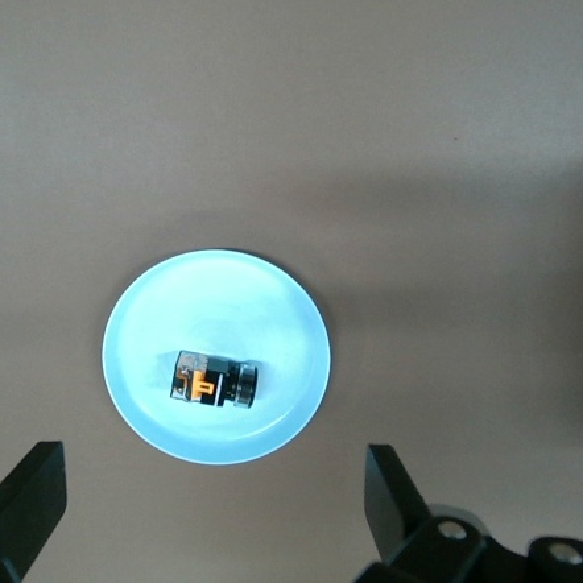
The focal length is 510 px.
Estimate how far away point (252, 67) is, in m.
0.386
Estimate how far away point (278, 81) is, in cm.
38.8
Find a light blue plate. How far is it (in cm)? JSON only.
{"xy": [230, 305], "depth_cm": 42.2}
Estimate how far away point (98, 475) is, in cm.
46.2
